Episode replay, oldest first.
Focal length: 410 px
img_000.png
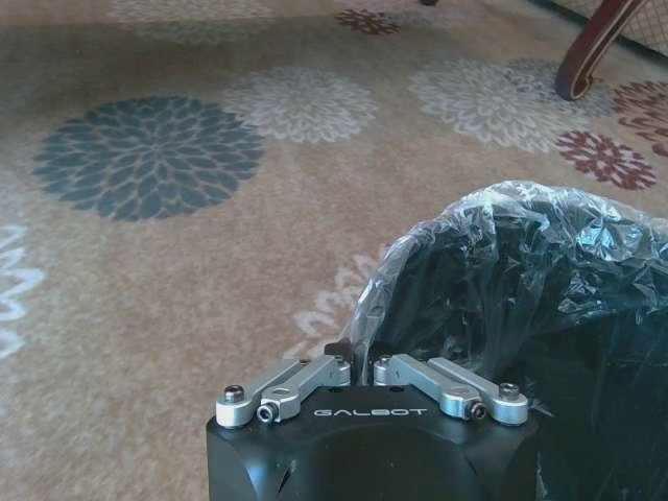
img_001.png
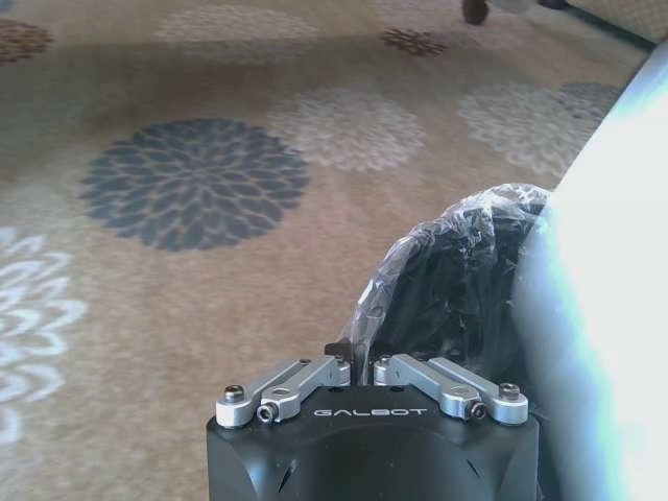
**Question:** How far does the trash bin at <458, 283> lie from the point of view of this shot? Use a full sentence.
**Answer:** Measured from the camera, the trash bin at <458, 283> is 0.224 m away.

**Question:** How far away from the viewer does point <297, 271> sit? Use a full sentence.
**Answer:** The z-distance from the camera to point <297, 271> is 0.598 m.

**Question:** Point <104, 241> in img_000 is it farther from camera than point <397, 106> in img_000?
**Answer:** no

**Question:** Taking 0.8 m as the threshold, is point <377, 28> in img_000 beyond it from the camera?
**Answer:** yes

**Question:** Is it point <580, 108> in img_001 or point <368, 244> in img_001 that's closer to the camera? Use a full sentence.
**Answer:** From the camera's viewpoint, the closer of point <580, 108> in img_001 and point <368, 244> in img_001 is point <368, 244> in img_001.

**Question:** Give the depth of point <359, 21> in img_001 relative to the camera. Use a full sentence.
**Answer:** Measured from the camera, point <359, 21> in img_001 is 1.338 m away.

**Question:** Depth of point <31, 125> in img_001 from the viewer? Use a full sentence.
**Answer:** Looking through the camera, point <31, 125> in img_001 is about 0.770 m away.

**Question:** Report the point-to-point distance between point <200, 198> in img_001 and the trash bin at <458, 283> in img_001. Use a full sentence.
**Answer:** The distance separating point <200, 198> in img_001 and the trash bin at <458, 283> in img_001 is roughly 0.553 m.

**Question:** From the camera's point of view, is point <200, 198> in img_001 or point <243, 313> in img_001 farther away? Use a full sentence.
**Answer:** For point <243, 313> in img_001 versus point <200, 198> in img_001, the deeper object is point <200, 198> in img_001.

